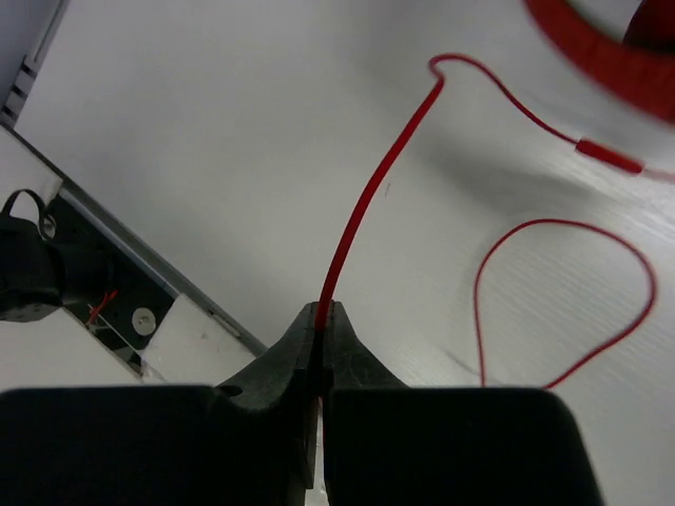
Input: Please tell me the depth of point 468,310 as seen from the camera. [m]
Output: About 0.339 m.
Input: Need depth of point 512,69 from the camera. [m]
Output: About 0.324 m.
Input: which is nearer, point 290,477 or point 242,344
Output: Point 290,477.
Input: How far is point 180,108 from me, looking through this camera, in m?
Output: About 0.420 m.
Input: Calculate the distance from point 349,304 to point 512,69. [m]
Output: About 0.232 m.
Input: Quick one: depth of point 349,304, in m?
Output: About 0.370 m.
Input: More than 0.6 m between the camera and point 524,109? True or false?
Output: False.
